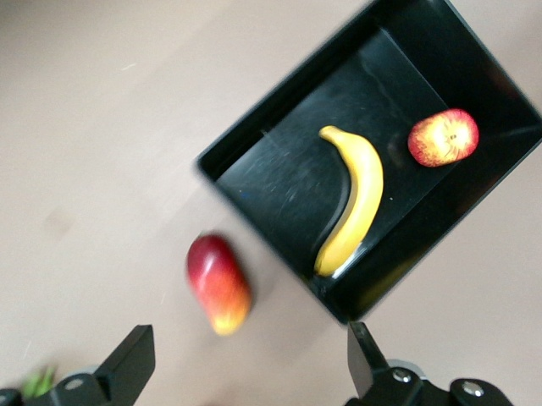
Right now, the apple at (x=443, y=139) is 13.1 in from the gripper tips.
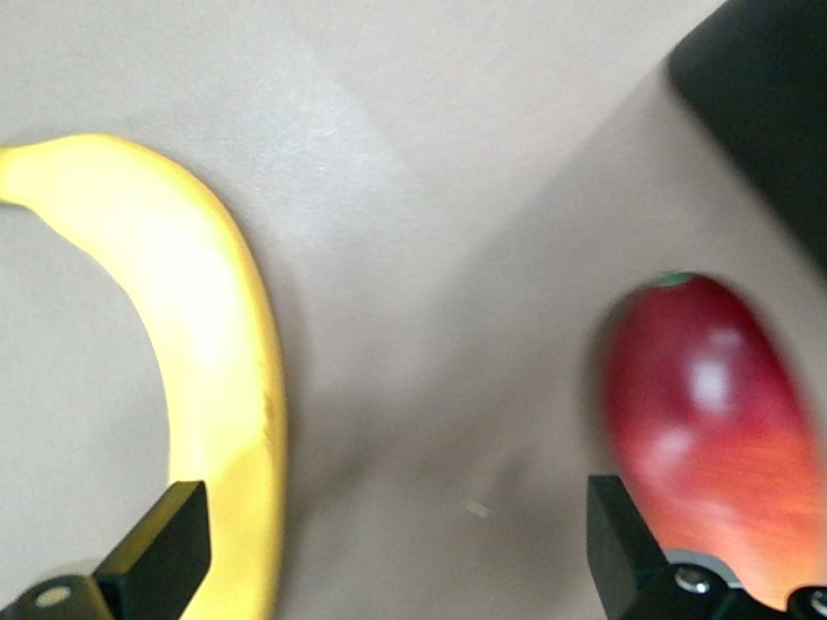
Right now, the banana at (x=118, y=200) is 4.7 in from the gripper tips.
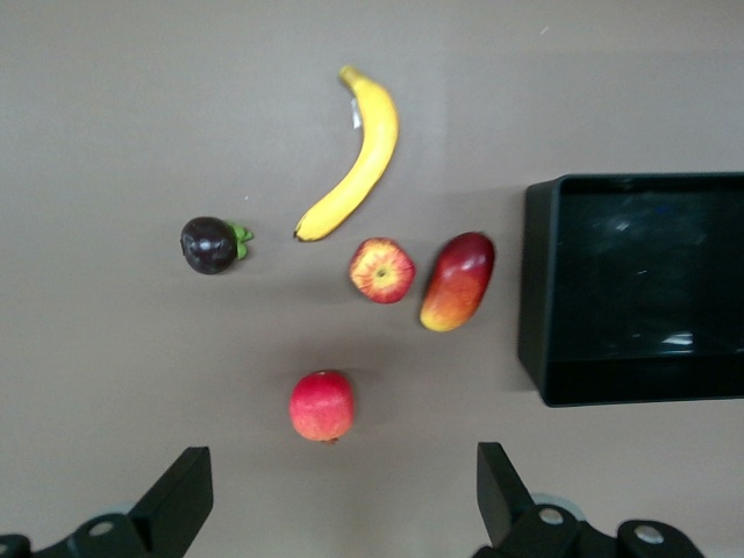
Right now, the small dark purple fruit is 14.2 in from the gripper tips.
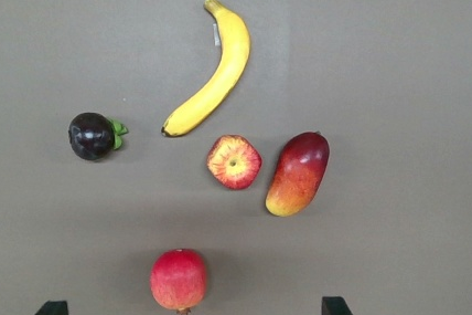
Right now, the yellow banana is 16.2 in from the gripper tips.
